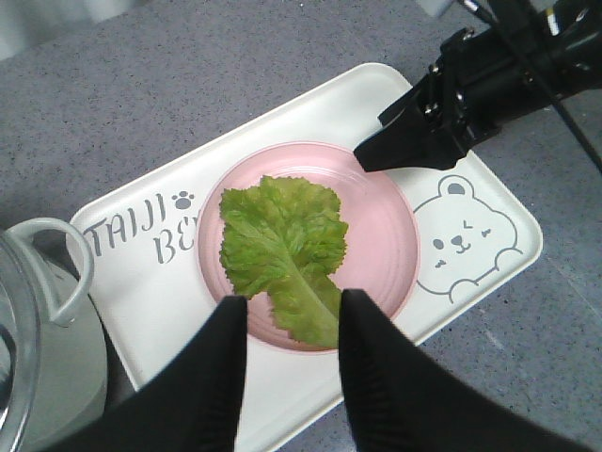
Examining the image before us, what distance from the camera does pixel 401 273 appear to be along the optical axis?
409 millimetres

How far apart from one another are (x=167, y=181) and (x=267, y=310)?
0.158 m

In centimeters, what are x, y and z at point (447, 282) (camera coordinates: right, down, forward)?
(14.0, 6.6, 41.4)

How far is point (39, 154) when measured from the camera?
1.497ft

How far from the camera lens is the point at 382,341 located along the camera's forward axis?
0.090 metres

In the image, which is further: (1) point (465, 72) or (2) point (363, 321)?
(1) point (465, 72)

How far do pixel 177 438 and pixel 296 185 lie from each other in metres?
0.381

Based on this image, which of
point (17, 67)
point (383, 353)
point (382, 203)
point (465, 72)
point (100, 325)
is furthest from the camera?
point (17, 67)

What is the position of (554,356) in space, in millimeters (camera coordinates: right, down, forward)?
(222, 124, 392)

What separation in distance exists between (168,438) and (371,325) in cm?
4.9

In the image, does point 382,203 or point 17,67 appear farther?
point 17,67

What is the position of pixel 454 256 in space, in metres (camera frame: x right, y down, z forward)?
(0.151, 0.044, 0.424)

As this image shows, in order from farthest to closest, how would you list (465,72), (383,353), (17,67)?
(17,67)
(465,72)
(383,353)

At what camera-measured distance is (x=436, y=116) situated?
29.8 centimetres

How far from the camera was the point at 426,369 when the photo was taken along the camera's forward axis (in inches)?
3.18

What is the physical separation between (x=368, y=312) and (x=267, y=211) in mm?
320

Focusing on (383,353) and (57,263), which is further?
(57,263)

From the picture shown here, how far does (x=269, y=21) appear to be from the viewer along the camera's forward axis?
21.27 inches

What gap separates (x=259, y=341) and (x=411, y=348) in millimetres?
316

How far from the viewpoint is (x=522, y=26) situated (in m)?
0.282

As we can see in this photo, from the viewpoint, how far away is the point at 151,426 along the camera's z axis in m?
0.064

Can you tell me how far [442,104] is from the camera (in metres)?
0.295

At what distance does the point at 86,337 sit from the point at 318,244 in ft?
0.640
